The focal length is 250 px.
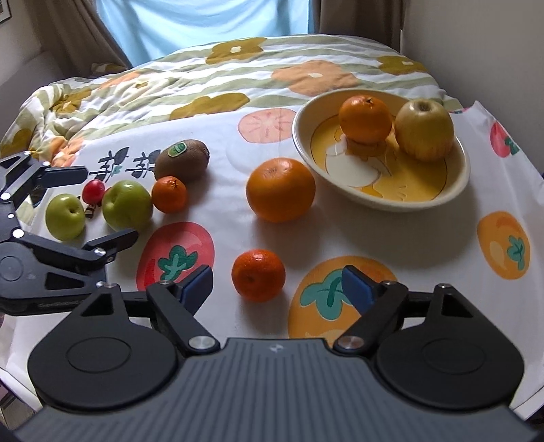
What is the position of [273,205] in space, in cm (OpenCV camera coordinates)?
(-0.1, -0.4, 19.9)

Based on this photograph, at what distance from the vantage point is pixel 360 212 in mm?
223

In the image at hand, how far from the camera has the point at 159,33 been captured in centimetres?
115.9

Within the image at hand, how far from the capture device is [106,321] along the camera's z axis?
0.057 metres

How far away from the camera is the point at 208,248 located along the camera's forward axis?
216 mm

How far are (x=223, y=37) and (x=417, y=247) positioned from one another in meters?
1.573

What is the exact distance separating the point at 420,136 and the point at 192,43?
5.086 feet

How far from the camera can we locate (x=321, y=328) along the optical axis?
0.550 ft

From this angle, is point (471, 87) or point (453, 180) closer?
point (453, 180)

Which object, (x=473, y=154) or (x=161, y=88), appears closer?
(x=473, y=154)

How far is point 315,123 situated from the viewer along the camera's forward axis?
11.23 inches

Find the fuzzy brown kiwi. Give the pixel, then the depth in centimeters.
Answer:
(182, 160), 24.2 centimeters

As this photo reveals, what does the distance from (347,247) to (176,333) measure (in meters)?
0.169

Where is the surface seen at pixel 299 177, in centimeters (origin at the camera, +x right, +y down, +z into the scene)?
(1.9, -2.6, 19.9)

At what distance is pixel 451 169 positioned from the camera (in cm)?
22.6

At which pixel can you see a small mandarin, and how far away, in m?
[258,275], 0.168 m

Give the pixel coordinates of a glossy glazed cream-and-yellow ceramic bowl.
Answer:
(452, 190)

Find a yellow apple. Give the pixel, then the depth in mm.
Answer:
(424, 129), 215 mm

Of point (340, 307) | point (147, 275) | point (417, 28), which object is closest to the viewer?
point (340, 307)

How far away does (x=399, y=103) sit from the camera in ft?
0.937

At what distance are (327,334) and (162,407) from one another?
0.501ft
